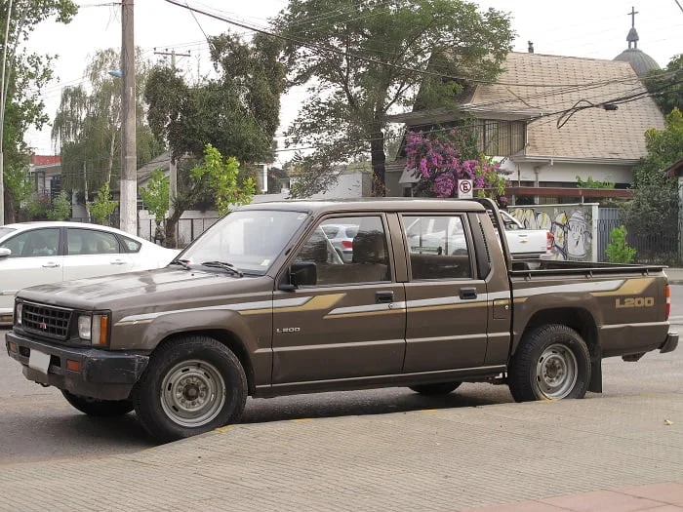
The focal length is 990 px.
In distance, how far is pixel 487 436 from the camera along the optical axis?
6883 mm

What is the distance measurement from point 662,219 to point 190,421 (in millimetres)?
29715

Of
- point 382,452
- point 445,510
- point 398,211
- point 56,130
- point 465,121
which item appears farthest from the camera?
point 56,130

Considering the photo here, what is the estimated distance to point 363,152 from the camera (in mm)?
51500

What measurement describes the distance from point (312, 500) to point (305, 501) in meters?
0.04

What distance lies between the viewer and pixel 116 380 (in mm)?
6758

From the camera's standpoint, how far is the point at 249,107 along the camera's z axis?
46.1m

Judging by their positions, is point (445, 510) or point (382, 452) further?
point (382, 452)

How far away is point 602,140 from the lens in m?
49.1

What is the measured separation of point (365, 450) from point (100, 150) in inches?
2591

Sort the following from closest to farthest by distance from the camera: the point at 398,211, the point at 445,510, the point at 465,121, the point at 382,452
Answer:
the point at 445,510
the point at 382,452
the point at 398,211
the point at 465,121

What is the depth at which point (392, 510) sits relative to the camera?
199 inches

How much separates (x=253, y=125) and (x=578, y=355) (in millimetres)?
37930

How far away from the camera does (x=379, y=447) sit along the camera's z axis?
6.50 m

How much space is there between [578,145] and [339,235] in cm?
4231

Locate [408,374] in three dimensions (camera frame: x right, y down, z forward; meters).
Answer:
(0.53, 0.94, 7.90)

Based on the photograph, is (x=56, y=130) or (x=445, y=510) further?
(x=56, y=130)

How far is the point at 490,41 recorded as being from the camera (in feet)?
159

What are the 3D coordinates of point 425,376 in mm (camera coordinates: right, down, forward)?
(684, 980, 8000)

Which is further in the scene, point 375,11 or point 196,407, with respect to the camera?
point 375,11

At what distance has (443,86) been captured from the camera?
4788 cm

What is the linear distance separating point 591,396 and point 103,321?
4900mm

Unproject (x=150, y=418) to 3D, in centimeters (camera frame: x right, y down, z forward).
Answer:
(-134, 114, 692)
